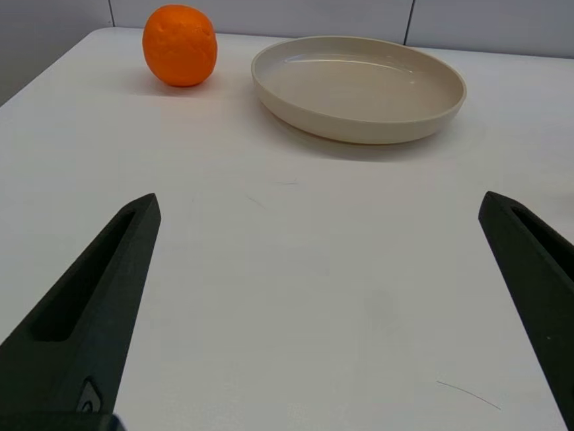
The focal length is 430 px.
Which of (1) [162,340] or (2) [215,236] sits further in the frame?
(2) [215,236]

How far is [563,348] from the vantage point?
0.08 m

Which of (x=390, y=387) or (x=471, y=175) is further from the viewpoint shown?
(x=471, y=175)

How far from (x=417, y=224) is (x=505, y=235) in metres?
0.20

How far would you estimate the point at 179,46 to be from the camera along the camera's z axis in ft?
1.35

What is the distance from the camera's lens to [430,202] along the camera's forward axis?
323 millimetres

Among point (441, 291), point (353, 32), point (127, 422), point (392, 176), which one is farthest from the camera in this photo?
point (353, 32)

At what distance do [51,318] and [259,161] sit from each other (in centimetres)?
28.5

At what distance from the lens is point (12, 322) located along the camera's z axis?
0.23 meters

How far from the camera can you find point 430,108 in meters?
0.43

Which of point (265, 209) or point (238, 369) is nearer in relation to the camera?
point (238, 369)

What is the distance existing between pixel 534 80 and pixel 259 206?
1.356 ft

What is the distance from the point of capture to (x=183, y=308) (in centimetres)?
24.1

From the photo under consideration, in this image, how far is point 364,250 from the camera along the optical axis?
11.10 inches

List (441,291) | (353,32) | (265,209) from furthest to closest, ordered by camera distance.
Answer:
(353,32)
(265,209)
(441,291)

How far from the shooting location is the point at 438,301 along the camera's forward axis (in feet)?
0.82

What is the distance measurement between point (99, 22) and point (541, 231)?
0.64 meters

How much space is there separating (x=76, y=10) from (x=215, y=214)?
44.9 cm

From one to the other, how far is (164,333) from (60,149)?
8.47 inches

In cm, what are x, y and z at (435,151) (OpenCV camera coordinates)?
(13.3, -5.7, 37.9)

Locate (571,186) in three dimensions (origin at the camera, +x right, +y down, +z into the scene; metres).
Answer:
(0.235, -0.024, 0.347)

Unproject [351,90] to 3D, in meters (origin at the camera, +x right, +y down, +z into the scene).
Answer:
(0.068, -0.133, 0.453)

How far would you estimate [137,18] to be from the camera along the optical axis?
22.98 inches
